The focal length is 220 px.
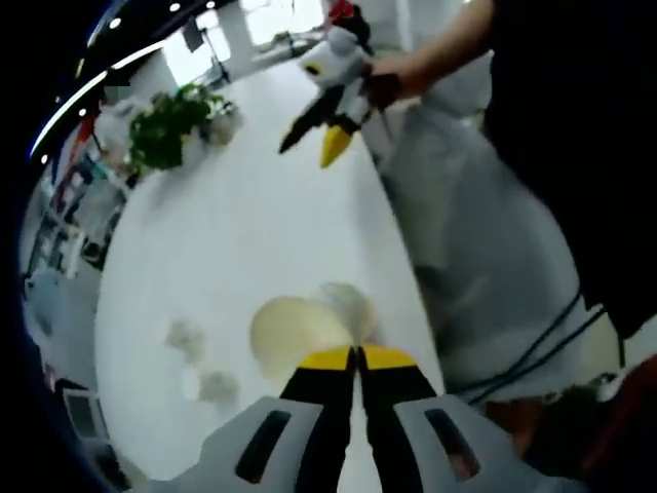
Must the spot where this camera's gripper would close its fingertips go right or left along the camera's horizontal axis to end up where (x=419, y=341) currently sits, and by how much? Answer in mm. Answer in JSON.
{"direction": "right", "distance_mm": 92}

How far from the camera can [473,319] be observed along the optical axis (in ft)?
0.773

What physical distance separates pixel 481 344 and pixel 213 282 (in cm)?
44.3

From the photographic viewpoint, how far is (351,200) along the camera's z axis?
0.381m

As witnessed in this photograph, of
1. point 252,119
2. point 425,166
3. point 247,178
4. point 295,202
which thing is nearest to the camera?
point 425,166

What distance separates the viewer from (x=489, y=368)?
0.645ft

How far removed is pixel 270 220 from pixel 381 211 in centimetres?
20.5

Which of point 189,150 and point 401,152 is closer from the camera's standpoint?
point 401,152

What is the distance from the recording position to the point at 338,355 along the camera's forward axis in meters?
0.099

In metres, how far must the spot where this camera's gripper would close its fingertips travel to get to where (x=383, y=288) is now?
0.185

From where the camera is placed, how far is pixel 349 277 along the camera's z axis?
31.7cm

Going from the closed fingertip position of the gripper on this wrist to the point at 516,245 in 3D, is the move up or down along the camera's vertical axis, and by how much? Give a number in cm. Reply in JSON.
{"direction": "up", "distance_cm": 5.8}

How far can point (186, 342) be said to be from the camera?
0.257 m

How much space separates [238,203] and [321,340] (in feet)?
1.389

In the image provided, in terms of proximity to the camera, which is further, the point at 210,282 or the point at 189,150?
the point at 189,150

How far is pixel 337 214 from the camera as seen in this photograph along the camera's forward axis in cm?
37.2

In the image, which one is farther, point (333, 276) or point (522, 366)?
point (333, 276)

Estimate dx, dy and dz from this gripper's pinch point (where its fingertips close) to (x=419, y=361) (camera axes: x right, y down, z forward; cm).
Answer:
(9.1, 9.1, 12.8)

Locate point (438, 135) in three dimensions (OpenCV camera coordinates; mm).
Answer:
(128, -172, 270)

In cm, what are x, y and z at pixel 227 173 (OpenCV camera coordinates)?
(-33.7, -21.6, 49.7)

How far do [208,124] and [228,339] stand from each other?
66.1 cm

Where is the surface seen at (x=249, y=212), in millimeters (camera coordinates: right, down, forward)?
(-208, -83, 410)

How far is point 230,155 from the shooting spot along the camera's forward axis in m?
0.541

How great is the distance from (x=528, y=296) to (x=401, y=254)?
0.192m

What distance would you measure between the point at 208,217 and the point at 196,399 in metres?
0.394

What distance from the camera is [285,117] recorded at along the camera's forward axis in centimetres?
58.8

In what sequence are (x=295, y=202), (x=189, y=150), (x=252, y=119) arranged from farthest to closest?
(x=252, y=119) → (x=189, y=150) → (x=295, y=202)
